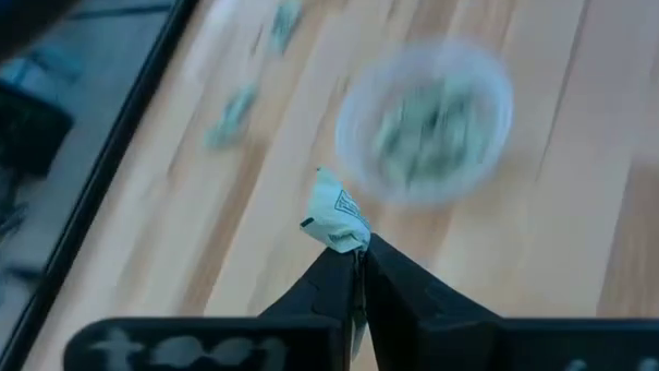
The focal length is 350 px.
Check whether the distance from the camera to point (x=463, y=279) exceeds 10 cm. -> yes
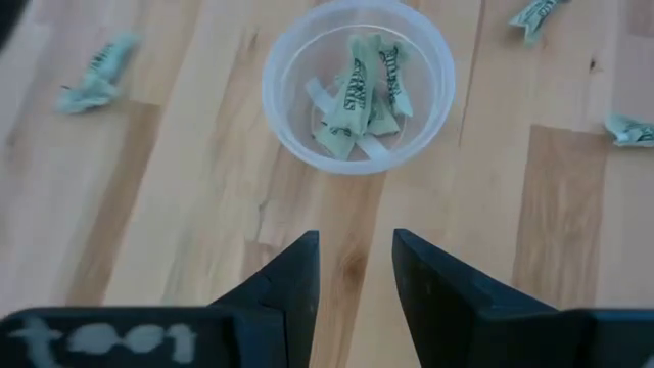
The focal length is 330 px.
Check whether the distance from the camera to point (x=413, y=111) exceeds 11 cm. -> yes
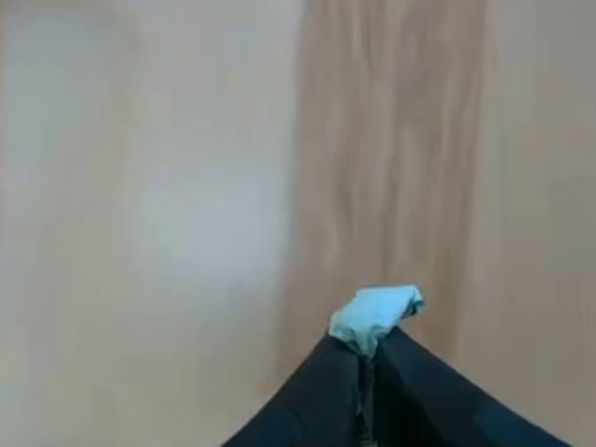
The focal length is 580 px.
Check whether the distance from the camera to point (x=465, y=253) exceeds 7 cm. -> yes
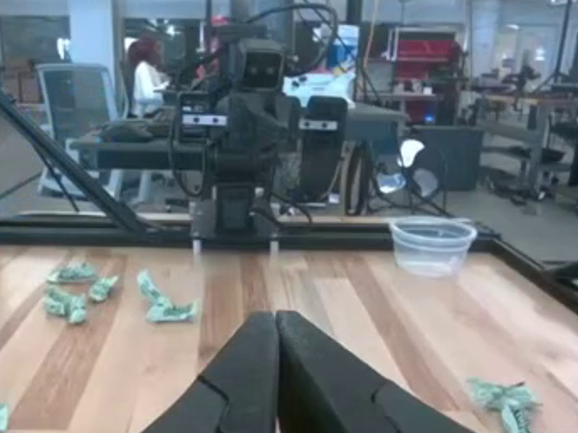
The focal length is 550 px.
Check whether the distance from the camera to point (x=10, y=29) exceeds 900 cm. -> no
